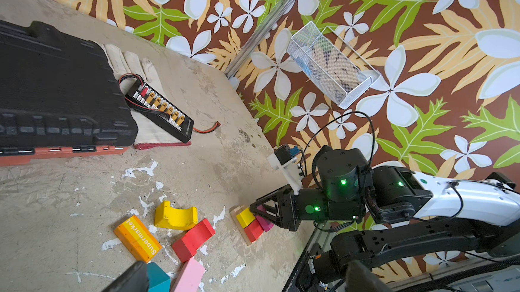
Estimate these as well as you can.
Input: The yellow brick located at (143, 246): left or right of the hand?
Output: That's left.
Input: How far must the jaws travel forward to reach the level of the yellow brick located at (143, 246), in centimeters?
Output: About 12.8 cm along the axis.
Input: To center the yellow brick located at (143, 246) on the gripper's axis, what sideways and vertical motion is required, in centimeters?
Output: The gripper should go 13.4 cm left and 12.5 cm down.
